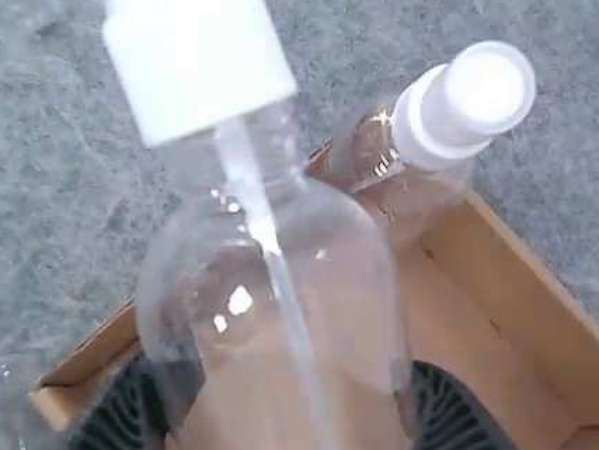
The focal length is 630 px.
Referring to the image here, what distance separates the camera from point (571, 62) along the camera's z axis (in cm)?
34.3

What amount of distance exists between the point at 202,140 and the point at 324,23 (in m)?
0.250

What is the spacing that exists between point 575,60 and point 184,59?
308 millimetres

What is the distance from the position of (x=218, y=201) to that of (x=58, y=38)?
0.760ft

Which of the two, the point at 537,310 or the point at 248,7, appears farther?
the point at 537,310

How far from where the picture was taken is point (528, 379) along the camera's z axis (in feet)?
0.899

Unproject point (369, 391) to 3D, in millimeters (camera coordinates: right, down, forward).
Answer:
(12, 27, 102)

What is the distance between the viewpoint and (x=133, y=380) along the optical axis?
113mm

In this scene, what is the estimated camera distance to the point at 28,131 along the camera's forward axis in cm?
27.8

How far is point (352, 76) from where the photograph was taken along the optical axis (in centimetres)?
32.0

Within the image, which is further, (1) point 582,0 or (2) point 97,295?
(1) point 582,0

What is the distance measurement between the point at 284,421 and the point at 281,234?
30mm

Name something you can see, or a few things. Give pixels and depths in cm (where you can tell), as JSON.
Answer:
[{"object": "cardboard box", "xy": [563, 345], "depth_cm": 24.9}, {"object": "clear bottle", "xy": [267, 303]}]

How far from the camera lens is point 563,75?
33.9cm

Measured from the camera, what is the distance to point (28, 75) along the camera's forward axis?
287 mm

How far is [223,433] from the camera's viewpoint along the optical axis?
0.103 meters

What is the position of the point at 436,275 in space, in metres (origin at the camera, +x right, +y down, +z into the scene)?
(0.063, 0.023, 0.285)

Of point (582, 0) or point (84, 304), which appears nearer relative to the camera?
point (84, 304)
